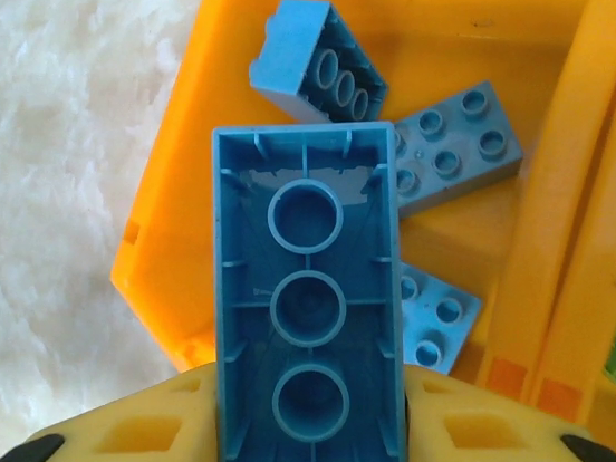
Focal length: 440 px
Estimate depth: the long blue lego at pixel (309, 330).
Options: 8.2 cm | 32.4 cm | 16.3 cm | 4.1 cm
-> 8.2 cm
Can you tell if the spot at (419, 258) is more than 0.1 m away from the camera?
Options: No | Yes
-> Yes
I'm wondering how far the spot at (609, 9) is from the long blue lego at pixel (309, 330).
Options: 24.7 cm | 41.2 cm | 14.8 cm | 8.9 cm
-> 8.9 cm
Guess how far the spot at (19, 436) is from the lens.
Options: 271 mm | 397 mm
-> 271 mm
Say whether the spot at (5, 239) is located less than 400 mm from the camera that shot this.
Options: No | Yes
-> Yes
